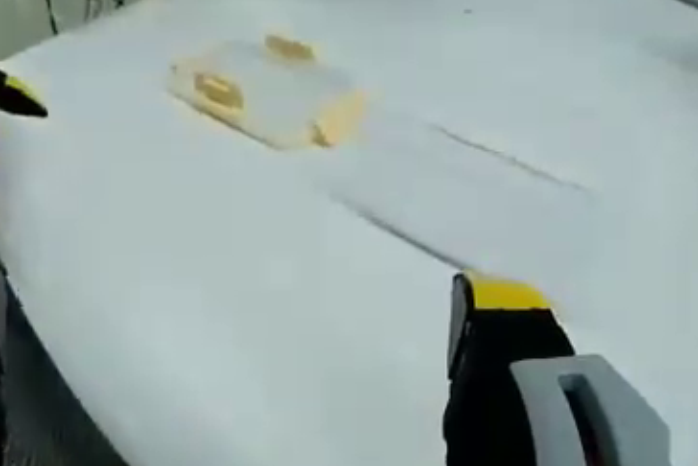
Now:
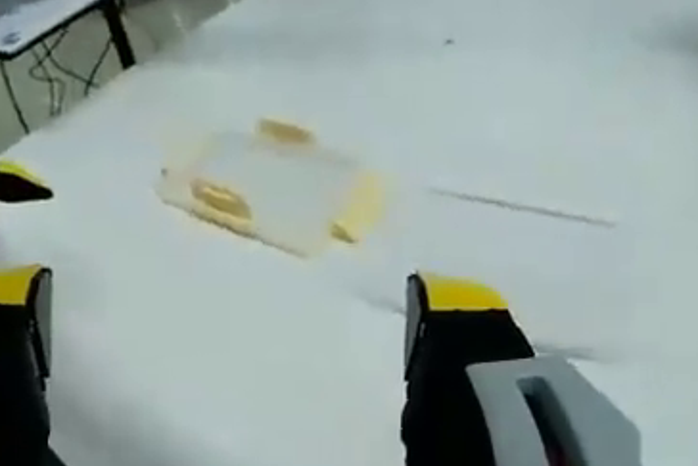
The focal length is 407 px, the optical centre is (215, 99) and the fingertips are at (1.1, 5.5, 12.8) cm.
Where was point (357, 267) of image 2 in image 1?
[330, 168]
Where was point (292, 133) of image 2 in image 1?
[296, 50]
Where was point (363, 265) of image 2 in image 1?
[336, 168]
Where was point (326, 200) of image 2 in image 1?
[314, 109]
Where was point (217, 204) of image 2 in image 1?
[214, 95]
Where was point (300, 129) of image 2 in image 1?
[302, 46]
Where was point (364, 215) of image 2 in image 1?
[344, 126]
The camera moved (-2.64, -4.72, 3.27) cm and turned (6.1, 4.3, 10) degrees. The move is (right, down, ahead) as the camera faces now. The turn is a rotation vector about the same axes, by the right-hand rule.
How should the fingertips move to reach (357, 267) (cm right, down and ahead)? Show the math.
In image 1: (330, 168)
Lens distortion: too large to triangulate
Depth ~ 24.3 cm
Right of the camera ~ 9.5 cm
Down from the camera ~ 11.2 cm
Offset = (right, down, depth) - fingertips = (9.5, 11.2, 24.3) - (1.1, 5.5, 12.8) = (8.4, 5.7, 11.5) cm
Between the fingers? no
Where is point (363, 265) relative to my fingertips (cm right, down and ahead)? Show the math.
In image 1: (336, 168)
Lens distortion: too large to triangulate
Depth ~ 24.3 cm
Right of the camera ~ 9.9 cm
Down from the camera ~ 11.1 cm
Offset = (right, down, depth) - fingertips = (9.9, 11.1, 24.3) - (1.1, 5.5, 12.8) = (8.8, 5.6, 11.5) cm
Between the fingers? no
